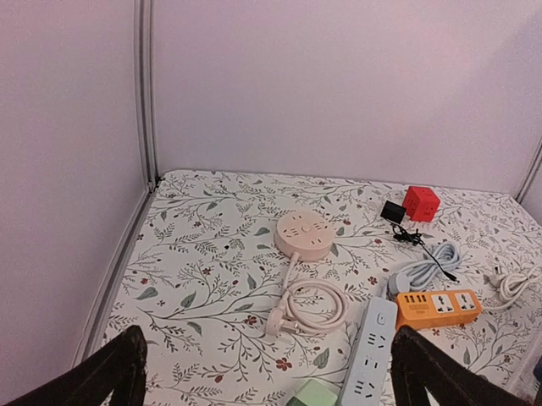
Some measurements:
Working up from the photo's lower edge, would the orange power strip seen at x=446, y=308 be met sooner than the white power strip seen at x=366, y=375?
no
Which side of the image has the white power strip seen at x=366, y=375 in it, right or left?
right
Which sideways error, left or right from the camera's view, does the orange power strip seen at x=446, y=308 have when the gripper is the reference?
right
